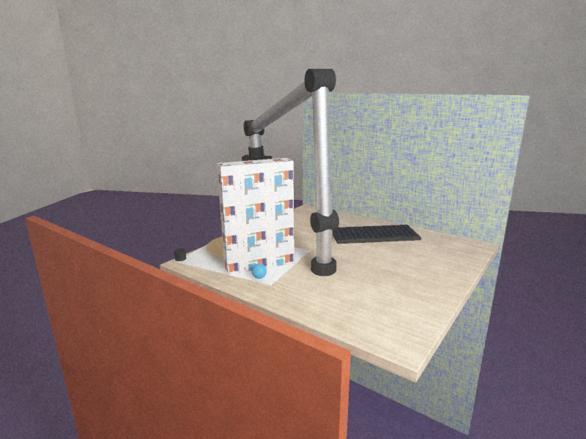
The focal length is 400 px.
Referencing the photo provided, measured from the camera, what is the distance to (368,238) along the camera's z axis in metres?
1.38

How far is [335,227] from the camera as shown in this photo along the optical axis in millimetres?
1121

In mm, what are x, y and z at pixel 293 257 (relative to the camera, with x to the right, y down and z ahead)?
(1, 119, 1223)

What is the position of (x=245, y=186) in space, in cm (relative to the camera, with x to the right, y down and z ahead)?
(-13.3, -9.2, 109.6)

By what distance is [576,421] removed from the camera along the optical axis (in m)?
1.71

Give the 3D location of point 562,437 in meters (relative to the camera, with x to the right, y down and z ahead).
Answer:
(1.109, 0.898, 1.631)

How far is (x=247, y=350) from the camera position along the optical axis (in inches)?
21.18

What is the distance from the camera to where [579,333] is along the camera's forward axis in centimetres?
229.7

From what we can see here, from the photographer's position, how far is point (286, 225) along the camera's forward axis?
118.0 cm

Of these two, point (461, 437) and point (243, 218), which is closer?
point (243, 218)

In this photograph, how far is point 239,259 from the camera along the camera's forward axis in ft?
3.81

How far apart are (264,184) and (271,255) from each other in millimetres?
222

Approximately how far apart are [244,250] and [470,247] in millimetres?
764

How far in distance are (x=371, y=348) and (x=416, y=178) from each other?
823 mm

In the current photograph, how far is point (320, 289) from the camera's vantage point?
1077 millimetres

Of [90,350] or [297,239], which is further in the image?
[297,239]

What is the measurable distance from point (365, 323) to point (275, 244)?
381mm

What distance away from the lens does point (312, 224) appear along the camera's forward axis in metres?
1.13

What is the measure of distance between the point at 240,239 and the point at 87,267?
0.44m

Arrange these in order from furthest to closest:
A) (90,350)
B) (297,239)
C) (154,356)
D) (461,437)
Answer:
(461,437), (297,239), (90,350), (154,356)

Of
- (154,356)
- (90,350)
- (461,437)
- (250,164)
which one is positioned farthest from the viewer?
(461,437)

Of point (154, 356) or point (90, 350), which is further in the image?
point (90, 350)

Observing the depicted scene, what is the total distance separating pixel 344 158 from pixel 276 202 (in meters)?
0.59
